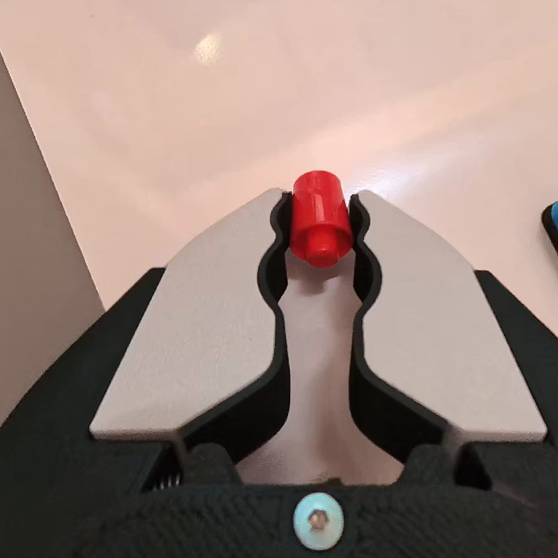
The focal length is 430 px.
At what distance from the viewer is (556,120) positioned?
0.463ft

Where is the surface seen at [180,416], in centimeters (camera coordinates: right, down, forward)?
(-1.4, 2.0, 7.0)

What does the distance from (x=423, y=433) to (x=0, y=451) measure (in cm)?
6.1

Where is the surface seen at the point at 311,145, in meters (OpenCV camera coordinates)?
(0.012, -0.049, 0.148)

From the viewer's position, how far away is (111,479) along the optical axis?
0.064 metres

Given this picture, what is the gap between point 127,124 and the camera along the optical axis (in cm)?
15.5

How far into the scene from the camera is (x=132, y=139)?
0.507ft

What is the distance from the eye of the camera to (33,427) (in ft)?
0.232

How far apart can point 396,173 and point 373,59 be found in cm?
4.6

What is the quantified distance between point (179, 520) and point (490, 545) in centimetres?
3.5

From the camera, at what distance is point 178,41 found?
156mm

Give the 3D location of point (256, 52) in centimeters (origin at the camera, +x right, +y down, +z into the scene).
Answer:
(-0.8, -8.6, 15.3)

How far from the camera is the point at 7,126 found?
160 millimetres

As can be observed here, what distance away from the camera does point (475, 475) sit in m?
0.063

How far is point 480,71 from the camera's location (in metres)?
0.145
